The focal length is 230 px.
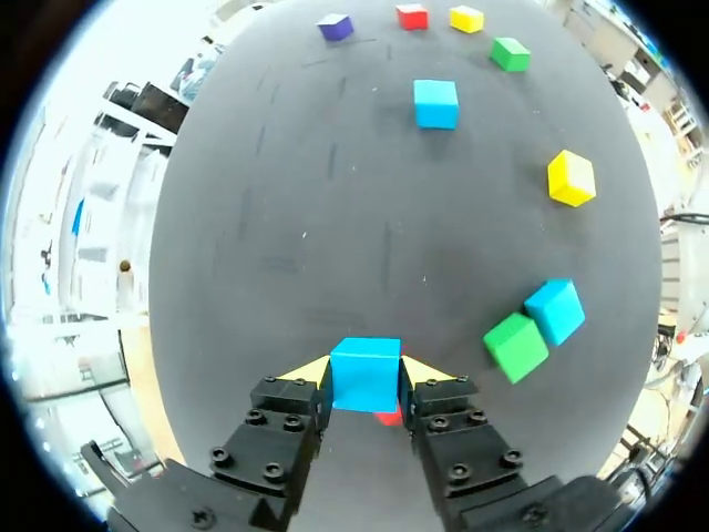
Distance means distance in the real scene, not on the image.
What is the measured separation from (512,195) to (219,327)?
0.279 meters

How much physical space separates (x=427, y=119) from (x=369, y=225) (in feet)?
0.311

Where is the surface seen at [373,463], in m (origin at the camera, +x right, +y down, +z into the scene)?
(0.008, 0.170, 0.153)

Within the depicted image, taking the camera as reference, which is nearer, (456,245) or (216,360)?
(456,245)

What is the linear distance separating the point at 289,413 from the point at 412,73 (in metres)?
0.265

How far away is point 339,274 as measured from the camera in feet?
0.547

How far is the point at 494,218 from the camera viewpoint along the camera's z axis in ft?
0.470

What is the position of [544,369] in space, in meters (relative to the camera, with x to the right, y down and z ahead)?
(0.138, 0.076, 0.128)

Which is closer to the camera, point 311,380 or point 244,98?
point 311,380

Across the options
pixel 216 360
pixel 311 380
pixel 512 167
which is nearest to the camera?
pixel 311 380

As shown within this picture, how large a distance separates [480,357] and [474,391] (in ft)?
0.283

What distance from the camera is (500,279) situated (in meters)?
0.141

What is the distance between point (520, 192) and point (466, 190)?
44mm

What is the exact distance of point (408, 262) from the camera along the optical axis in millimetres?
156

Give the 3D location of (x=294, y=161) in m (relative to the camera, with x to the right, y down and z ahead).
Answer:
(-0.062, -0.096, 0.181)

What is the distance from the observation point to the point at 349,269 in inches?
6.51

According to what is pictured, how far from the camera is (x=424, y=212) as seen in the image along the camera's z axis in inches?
6.10

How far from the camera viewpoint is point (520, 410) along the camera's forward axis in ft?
0.425

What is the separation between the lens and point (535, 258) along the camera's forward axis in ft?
0.443

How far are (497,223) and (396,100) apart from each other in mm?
135

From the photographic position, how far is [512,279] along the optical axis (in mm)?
139

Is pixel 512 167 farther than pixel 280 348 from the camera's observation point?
No

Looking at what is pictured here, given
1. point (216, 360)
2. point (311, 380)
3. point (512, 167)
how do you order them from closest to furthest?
point (311, 380), point (512, 167), point (216, 360)
